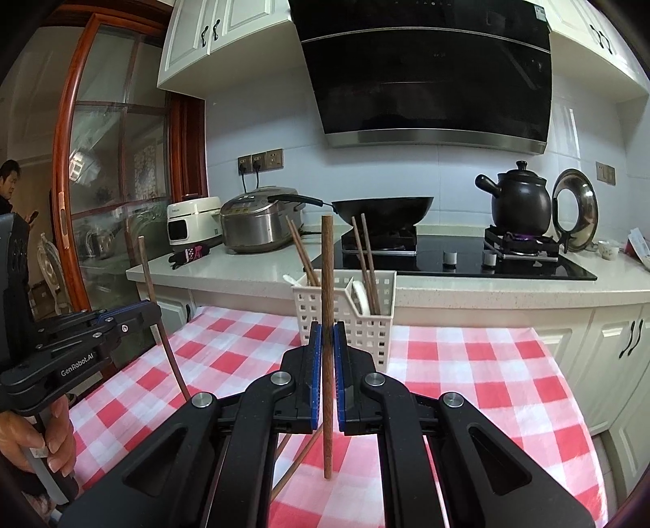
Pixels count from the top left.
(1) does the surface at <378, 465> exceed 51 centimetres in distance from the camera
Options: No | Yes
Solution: No
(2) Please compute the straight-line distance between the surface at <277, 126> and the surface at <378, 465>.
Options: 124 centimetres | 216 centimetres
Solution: 124 centimetres
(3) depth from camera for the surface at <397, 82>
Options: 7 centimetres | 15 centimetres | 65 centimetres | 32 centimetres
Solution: 65 centimetres
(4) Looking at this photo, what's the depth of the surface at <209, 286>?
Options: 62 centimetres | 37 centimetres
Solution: 62 centimetres
